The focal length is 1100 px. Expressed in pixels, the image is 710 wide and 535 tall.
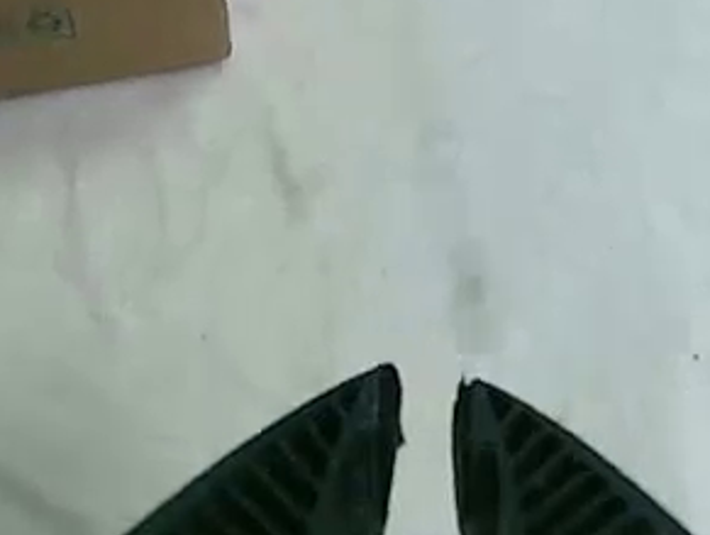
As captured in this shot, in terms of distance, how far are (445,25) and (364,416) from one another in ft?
0.56

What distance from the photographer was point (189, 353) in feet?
0.80

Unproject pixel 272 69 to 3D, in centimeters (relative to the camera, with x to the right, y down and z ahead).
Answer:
(-2.0, -4.8, 27.4)

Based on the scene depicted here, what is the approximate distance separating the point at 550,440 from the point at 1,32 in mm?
171

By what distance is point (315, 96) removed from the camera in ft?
0.89

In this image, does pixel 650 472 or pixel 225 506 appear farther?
pixel 650 472

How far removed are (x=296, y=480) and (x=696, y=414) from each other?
0.477 feet

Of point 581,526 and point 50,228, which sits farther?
point 50,228

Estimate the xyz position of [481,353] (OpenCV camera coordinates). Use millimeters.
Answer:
(28, 19, 243)

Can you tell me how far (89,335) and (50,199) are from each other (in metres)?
0.04

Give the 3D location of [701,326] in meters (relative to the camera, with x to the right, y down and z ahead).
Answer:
(0.079, 0.013, 0.245)

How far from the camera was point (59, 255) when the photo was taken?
255 millimetres

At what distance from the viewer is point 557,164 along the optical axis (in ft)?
0.86

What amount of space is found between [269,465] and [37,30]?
6.18 inches

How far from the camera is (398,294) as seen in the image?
249 mm

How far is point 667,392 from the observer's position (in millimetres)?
239

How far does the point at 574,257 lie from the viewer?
25.2cm

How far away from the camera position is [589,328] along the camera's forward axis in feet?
0.80

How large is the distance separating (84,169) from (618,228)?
12.5 cm

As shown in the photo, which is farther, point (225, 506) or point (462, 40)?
point (462, 40)

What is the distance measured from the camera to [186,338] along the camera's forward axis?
9.69 inches
